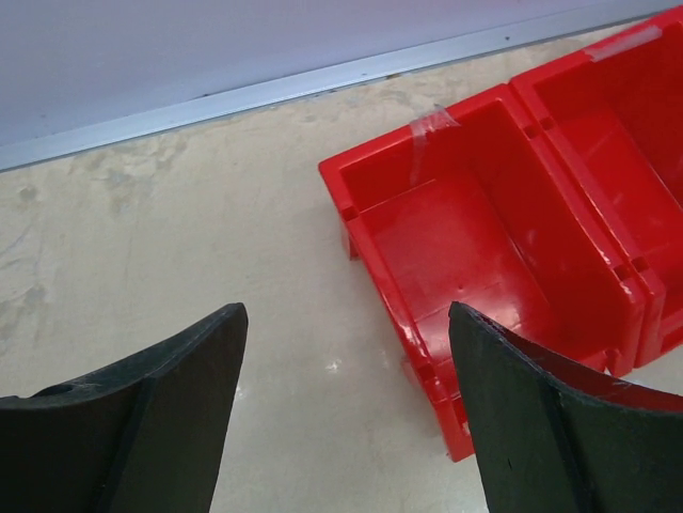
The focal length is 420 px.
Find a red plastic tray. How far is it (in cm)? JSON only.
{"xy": [461, 208], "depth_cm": 30.6}
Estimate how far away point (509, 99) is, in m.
0.24
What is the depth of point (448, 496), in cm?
26.2
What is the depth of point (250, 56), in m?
0.32
